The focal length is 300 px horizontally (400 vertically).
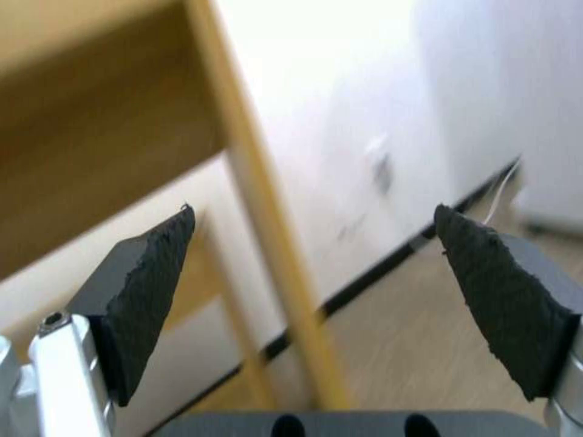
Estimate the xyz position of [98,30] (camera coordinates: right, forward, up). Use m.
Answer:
(-0.175, 0.260, 0.124)

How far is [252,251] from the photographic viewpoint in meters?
0.99

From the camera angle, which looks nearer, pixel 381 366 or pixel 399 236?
pixel 381 366

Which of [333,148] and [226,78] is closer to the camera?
[226,78]

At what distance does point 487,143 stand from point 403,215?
18.64 inches

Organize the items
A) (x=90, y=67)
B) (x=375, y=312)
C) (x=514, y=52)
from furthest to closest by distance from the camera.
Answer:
(x=375, y=312) → (x=514, y=52) → (x=90, y=67)

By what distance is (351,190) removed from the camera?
1047mm

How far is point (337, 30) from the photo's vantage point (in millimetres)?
1024

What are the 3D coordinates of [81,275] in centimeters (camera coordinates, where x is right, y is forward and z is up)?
(-62.0, 84.9, -13.3)

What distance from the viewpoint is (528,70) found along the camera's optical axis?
2.333ft

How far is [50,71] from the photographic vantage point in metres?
0.26

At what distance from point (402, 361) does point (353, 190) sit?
1.502 ft

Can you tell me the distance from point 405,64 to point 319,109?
384mm

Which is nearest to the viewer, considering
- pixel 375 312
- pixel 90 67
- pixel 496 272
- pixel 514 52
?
pixel 496 272

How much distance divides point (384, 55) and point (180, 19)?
3.113 feet

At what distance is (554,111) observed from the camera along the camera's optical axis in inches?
26.98

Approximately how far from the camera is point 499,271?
0.09 metres

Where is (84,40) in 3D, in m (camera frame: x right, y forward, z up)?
(-0.184, 0.257, 0.116)

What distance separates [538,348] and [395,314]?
3.069 ft

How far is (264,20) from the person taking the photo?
0.95 metres

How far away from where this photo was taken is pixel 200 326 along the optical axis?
960 millimetres

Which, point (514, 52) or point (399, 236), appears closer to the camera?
point (514, 52)

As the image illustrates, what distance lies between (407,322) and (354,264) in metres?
0.24
